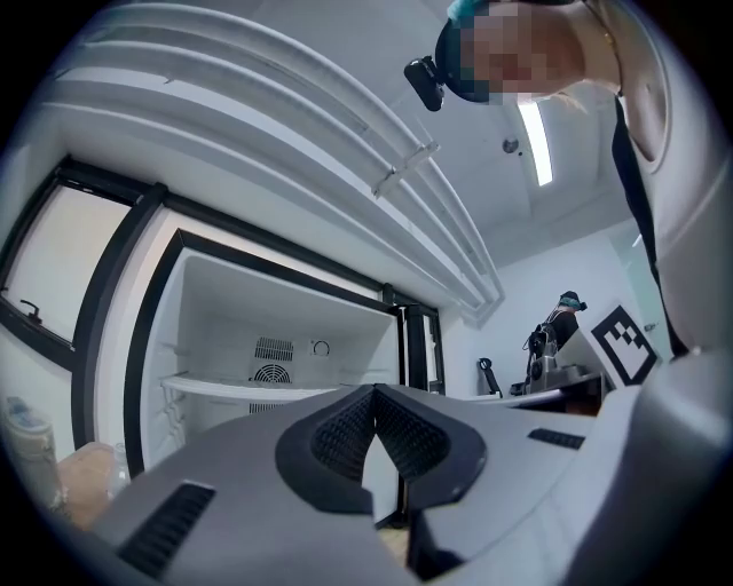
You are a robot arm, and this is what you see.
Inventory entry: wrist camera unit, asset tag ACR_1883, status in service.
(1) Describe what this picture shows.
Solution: A fisheye view past a gripper with dark textured jaws shows an open, mostly empty fridge in a white room, with a person wearing a head-mounted device leaning in from the upper right.
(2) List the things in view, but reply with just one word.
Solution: Fridge, person, gripper, pipes, window, light, marker
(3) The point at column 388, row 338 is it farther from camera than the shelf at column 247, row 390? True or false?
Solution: True
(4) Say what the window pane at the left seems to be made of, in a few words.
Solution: Frosted or translucent glass
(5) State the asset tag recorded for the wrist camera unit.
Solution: The asset tag is ACR_1883.
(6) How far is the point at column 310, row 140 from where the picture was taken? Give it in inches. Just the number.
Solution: 23.5
